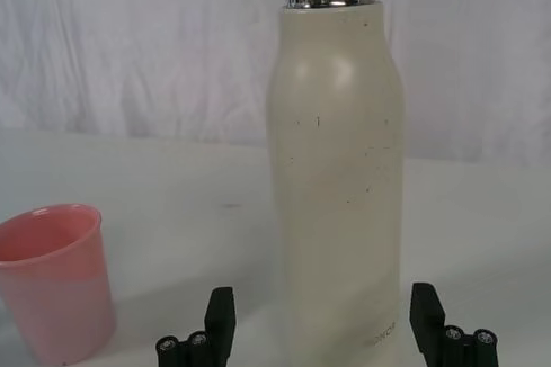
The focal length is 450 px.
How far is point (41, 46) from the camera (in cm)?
76.5
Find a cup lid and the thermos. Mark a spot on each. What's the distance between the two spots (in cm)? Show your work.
Cup lid: at (47, 282), depth ≈ 24.7 cm
Thermos: at (336, 184), depth ≈ 19.1 cm
Gap in the image plane ≈ 16.8 cm
Depth gap = 24.7 - 19.1 = 5.6 cm
Distance = sqrt(gap in the image plane^2 + depth gap^2) = sqrt(16.8^2 + 5.6^2) = 17.7 cm
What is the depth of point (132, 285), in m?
0.35
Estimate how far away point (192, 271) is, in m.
0.36
